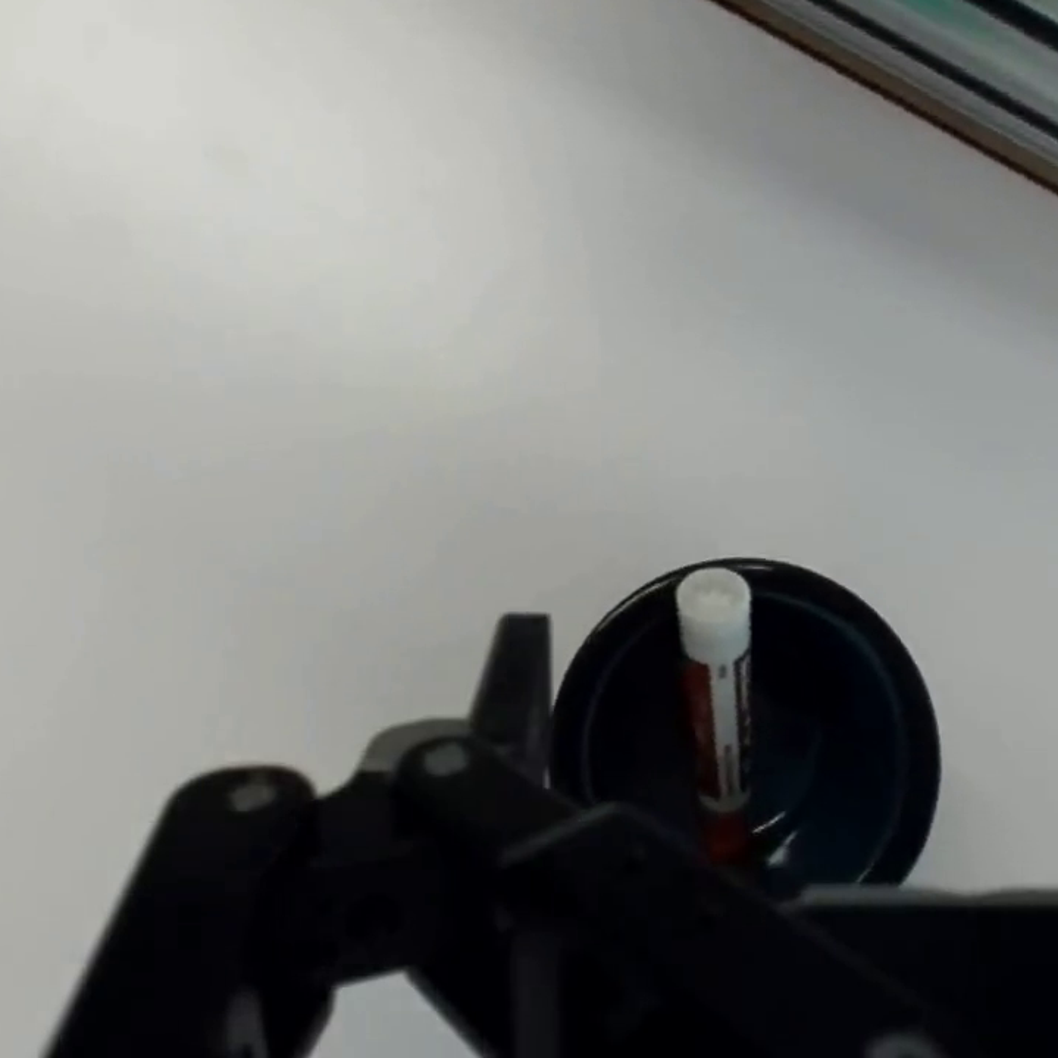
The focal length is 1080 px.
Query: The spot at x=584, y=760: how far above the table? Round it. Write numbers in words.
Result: Nine centimetres.
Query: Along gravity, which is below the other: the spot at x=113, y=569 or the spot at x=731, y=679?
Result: The spot at x=113, y=569.
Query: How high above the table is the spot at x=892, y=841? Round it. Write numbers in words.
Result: Nine centimetres.
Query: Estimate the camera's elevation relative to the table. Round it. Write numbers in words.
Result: Thirty-seven centimetres.
